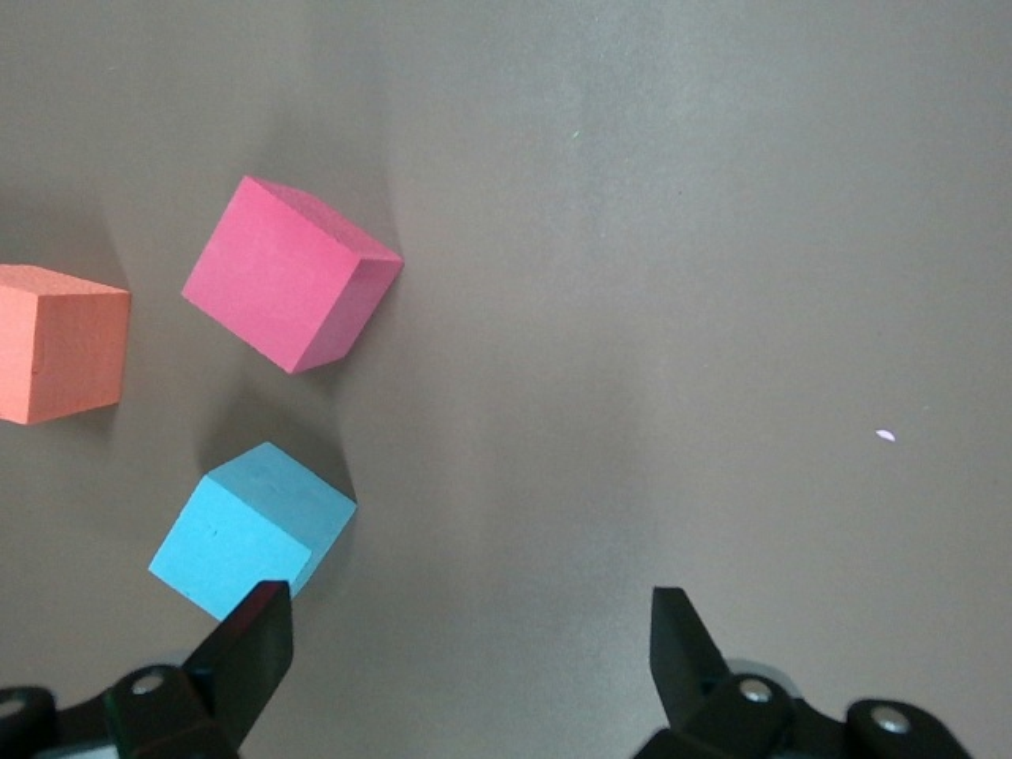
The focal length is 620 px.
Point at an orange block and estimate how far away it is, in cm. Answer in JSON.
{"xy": [60, 320], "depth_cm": 28.5}
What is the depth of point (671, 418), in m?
0.31
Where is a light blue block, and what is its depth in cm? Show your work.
Location: (261, 521)
Opposite edges: (201, 605), (300, 465)
Span in the image = √((300 - 201)² + (605 - 465)²) = 171 px
Real span ≈ 8.1 cm
Depth = focal length · real span / span in the image = 620 · 8.1 / 171 = 29.4 cm
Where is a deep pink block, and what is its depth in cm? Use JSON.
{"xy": [290, 275], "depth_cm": 25.4}
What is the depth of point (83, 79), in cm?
31.0
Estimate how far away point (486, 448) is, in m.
0.32
